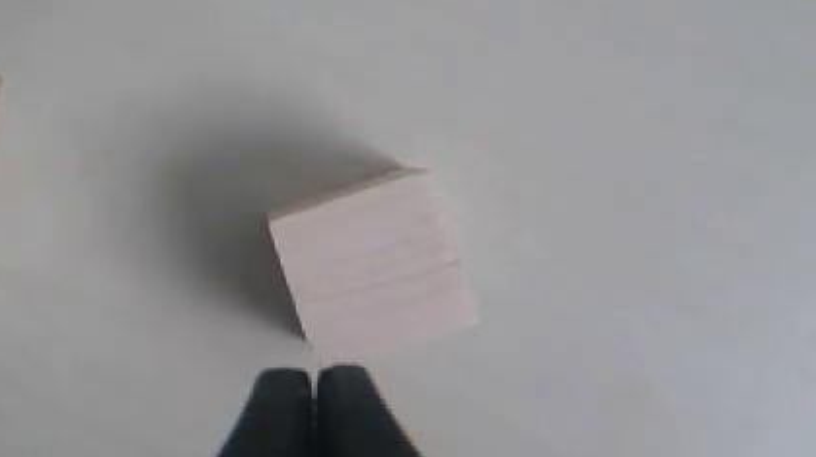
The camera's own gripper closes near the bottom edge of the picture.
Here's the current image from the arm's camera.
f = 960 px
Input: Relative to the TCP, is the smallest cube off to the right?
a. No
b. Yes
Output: b
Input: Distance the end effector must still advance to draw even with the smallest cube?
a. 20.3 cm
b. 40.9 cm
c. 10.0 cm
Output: c
